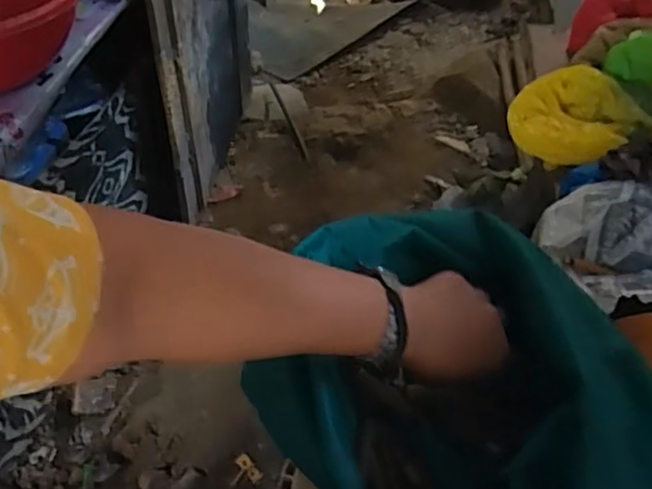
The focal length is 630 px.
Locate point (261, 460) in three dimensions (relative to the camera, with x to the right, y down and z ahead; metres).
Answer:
(-0.094, 0.297, 0.862)

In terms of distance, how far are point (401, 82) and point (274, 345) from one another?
1407 millimetres

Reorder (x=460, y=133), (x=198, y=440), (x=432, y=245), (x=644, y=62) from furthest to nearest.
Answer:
(x=460, y=133) → (x=198, y=440) → (x=644, y=62) → (x=432, y=245)

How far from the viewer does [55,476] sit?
851mm

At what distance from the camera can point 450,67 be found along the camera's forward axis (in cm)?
151.9

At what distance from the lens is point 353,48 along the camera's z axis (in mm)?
1796

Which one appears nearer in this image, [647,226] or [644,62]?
[647,226]

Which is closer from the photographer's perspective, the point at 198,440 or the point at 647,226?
the point at 647,226

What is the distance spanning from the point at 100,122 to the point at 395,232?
581 mm

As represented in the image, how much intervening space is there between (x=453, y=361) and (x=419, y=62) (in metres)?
1.505

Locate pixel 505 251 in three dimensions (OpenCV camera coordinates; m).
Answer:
(0.149, 0.007, 0.577)

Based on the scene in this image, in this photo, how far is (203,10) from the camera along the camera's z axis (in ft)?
3.512

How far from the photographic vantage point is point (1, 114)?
692mm

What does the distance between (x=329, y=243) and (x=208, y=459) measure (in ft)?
1.417

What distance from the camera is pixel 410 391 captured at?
0.559 metres

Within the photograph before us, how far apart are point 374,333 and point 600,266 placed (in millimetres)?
294

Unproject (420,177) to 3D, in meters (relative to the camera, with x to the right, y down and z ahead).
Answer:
(0.180, -0.132, 1.321)

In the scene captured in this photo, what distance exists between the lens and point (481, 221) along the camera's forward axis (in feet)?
1.984

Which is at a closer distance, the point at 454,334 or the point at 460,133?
the point at 454,334

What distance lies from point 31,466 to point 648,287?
2.688 ft

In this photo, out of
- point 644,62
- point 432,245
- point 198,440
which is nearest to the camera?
point 432,245

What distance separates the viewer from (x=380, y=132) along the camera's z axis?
1.358 m

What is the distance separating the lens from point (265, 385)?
18.78 inches
